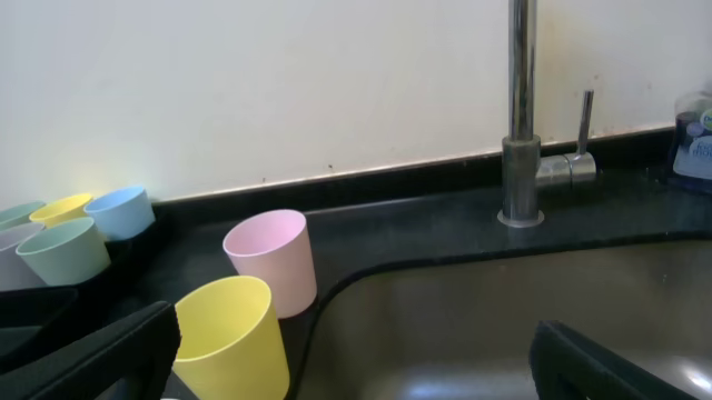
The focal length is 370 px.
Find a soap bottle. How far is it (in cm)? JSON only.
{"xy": [688, 168], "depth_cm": 40.6}
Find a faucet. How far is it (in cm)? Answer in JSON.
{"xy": [530, 172], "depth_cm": 37.9}
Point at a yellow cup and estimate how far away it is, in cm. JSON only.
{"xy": [62, 210], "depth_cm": 52.3}
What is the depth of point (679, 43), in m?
0.424
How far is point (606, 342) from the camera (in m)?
0.407
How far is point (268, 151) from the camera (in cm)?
51.2
